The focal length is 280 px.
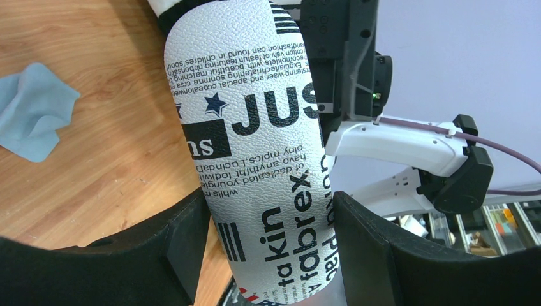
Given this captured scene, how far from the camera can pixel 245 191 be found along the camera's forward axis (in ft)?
0.387

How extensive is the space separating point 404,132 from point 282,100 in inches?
11.72

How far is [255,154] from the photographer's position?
0.113 metres

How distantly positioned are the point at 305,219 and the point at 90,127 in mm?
342

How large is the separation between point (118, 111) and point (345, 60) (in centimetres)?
33.5

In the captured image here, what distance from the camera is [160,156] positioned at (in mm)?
428

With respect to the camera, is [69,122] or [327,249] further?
[69,122]

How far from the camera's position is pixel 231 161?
0.374 ft

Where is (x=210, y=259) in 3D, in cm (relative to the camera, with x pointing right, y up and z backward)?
(-10.9, -17.6, -46.4)

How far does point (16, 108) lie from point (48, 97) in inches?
1.40

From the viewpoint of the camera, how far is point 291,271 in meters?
0.134

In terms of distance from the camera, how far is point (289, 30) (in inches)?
4.30

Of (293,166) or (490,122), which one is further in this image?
(490,122)

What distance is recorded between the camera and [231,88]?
0.346 ft

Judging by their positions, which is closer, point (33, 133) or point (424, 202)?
point (33, 133)

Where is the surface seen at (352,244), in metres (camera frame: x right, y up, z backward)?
(0.030, -0.035, -0.107)

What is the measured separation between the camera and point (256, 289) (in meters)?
0.136
